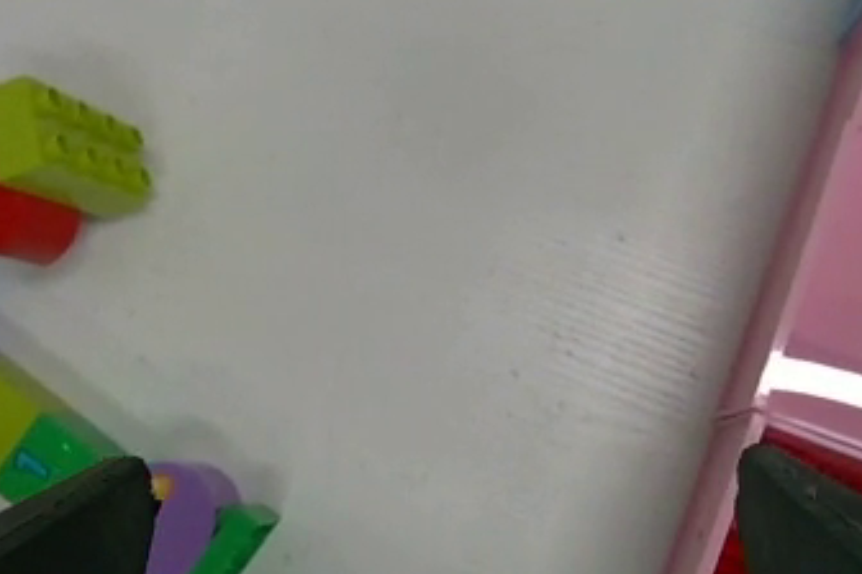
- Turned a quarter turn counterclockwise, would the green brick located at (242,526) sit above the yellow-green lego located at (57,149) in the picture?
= yes
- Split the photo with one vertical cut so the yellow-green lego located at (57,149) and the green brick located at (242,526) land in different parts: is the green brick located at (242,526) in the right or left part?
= right
